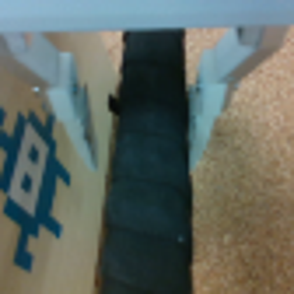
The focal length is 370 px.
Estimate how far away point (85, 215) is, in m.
0.25
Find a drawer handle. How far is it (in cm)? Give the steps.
Pixel: (148, 176)
Endpoints: (113, 161), (187, 161)
Size in pixels = 187 - 113 = 74 px
Physical size ≈ 2.5 cm
Depth = focal length × physical size / size in pixels = 370 × 2.5 / 74 = 12.5 cm
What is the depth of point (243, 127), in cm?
31.3
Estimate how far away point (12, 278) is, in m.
0.15
